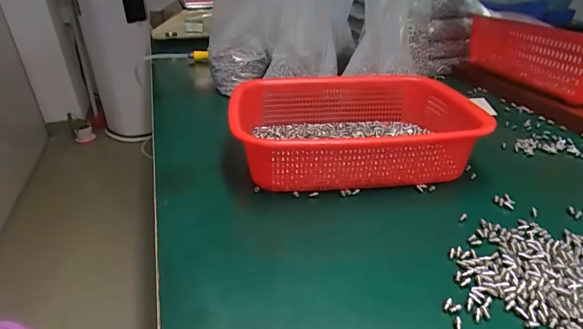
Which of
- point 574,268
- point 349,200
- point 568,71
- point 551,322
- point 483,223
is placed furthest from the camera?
point 568,71

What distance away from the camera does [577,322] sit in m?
0.253

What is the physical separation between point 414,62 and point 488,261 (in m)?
0.419

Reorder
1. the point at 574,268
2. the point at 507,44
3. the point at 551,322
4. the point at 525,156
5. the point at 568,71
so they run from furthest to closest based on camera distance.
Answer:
the point at 507,44, the point at 568,71, the point at 525,156, the point at 574,268, the point at 551,322

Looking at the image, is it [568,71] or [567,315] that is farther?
[568,71]

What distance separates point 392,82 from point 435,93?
62 mm

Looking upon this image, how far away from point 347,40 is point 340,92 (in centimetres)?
31.0

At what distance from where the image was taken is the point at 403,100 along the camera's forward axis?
0.536m

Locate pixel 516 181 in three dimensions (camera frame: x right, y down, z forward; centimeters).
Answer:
(26.0, 1.9, 42.5)

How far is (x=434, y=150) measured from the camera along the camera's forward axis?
0.378m

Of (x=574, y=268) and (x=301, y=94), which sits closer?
(x=574, y=268)

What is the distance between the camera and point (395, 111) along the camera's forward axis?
547 millimetres

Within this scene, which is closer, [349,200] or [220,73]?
[349,200]

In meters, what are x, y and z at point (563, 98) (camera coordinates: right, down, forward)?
(0.421, -0.102, 0.567)

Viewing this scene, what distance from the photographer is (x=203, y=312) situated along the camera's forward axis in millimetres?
278

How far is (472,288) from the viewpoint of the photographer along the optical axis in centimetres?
28.3

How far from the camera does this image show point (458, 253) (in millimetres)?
315

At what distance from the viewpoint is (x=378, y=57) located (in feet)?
1.745

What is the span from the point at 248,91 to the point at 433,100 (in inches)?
10.00

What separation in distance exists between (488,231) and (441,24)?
1.694 ft

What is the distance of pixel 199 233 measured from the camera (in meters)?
0.363

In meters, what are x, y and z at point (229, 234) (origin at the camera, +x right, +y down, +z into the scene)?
(-0.063, 0.071, 0.373)

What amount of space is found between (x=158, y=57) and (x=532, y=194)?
930 millimetres
